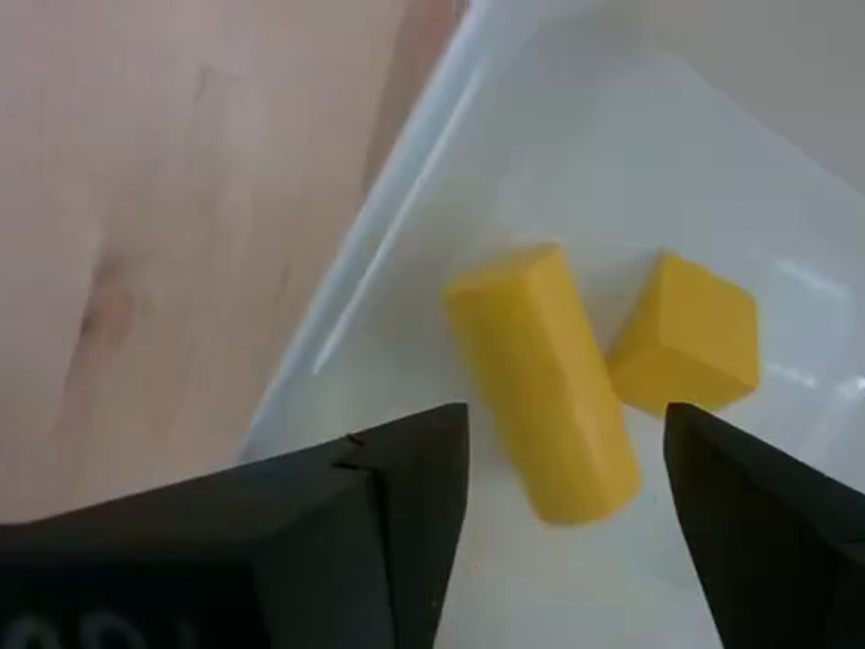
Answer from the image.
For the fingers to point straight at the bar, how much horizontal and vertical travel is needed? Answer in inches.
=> Left: 0.2 inches; up: 0.1 inches.
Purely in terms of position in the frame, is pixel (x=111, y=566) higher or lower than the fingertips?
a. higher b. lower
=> b
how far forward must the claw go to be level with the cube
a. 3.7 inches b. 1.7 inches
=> b
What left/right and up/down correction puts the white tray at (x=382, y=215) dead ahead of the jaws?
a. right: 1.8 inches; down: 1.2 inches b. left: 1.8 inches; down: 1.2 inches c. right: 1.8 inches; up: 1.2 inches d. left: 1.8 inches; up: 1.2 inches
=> d
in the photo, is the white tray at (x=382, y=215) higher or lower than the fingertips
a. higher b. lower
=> a
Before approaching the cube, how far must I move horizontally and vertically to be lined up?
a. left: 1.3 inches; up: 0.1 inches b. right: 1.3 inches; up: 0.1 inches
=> b
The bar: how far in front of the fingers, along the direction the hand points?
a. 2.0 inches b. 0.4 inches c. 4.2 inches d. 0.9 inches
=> d
